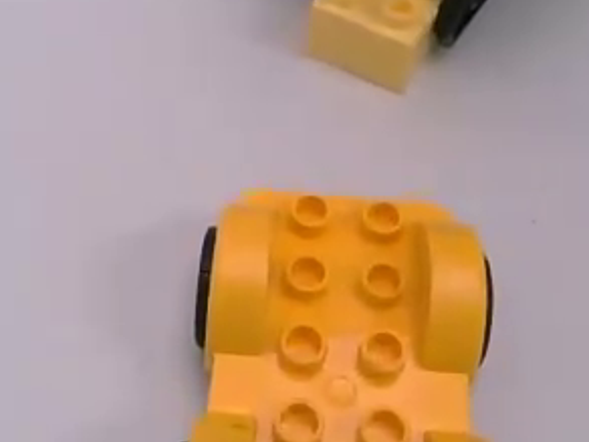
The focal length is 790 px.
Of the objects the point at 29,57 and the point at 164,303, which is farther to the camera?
the point at 29,57

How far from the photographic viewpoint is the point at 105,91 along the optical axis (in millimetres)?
222

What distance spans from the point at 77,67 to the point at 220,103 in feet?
0.144

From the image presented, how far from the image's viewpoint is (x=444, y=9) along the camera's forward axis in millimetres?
222

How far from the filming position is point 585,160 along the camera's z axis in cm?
22.1

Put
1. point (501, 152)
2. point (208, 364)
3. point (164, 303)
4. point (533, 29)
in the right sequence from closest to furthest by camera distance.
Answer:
point (208, 364)
point (164, 303)
point (501, 152)
point (533, 29)

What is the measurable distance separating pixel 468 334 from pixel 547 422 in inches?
1.44

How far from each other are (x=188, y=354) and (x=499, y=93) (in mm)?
121

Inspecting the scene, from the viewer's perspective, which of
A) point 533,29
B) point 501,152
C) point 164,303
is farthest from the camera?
point 533,29

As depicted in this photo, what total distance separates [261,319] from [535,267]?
80 mm

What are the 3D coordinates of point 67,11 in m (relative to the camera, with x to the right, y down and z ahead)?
(-0.070, -0.065, 0.240)

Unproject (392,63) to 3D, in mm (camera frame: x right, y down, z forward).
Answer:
(28, -45, 224)

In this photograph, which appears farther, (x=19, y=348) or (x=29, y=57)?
(x=29, y=57)

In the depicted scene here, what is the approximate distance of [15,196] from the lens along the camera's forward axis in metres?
0.200

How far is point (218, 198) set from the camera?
0.671 ft

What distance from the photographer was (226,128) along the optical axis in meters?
0.218

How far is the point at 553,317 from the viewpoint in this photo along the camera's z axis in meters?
0.192

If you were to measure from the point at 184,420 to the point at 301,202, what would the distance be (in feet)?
0.175

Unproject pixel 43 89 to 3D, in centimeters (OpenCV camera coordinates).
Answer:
(-7.1, -3.7, 22.1)

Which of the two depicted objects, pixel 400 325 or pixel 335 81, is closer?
pixel 400 325

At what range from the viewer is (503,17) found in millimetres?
253

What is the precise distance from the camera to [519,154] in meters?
0.221

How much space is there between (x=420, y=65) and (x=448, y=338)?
107 mm
